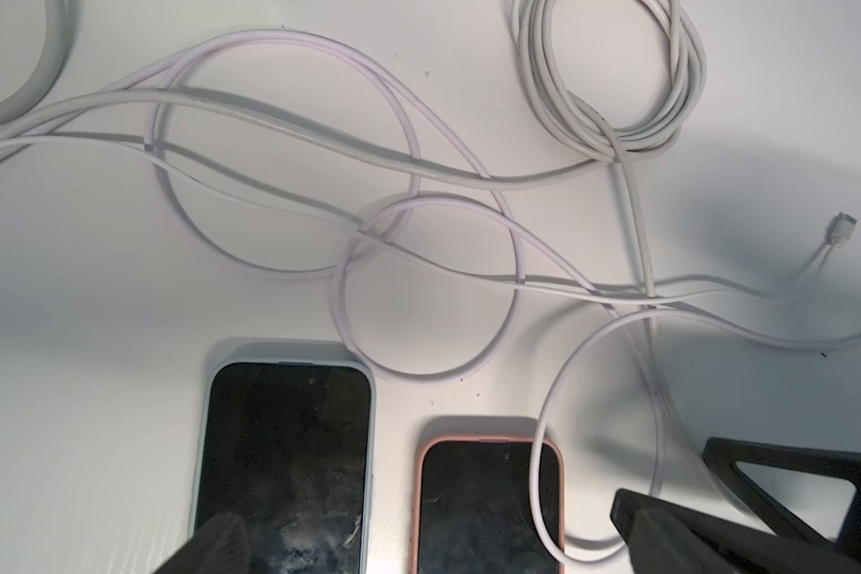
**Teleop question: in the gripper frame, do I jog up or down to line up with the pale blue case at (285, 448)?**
Down.

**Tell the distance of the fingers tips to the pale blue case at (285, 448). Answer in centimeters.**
Approximately 11.9 cm.

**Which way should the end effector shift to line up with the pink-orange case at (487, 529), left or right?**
Right.

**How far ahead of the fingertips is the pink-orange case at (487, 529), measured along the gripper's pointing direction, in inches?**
Approximately 2.6 in.

